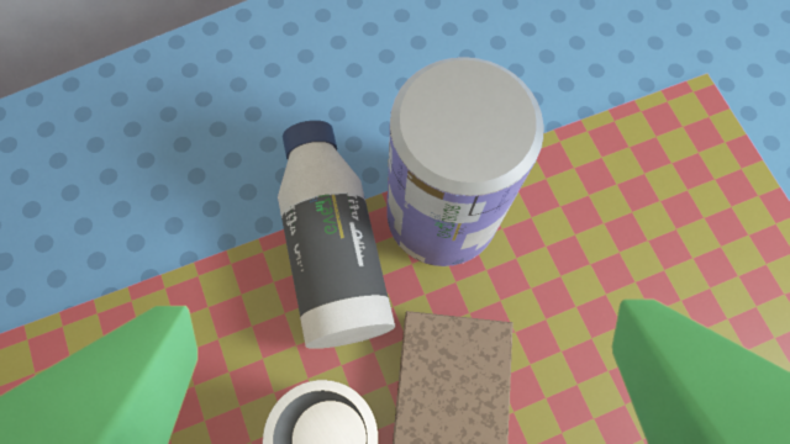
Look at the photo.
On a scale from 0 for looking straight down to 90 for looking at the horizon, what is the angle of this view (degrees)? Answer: 19
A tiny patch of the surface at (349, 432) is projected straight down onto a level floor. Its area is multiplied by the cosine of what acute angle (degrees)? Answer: 0
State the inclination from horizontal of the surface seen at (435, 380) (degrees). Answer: 0
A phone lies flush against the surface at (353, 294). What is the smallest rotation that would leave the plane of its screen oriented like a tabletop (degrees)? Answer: 15
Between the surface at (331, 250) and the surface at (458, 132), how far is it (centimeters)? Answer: 10
